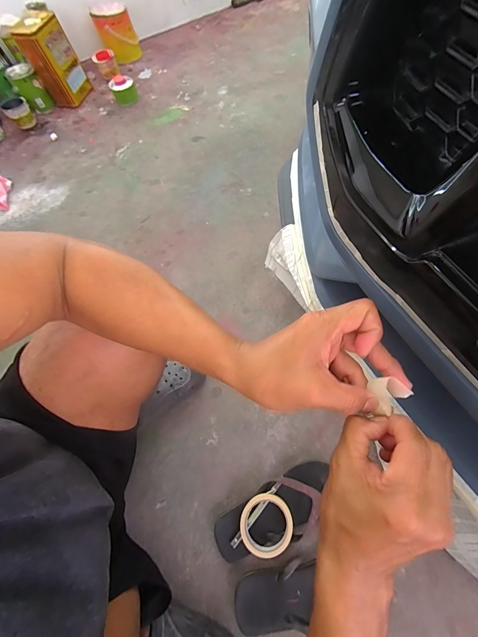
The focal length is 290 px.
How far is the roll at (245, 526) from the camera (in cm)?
55.4
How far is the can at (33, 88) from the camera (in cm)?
115.4
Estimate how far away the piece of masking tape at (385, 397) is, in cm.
24.5
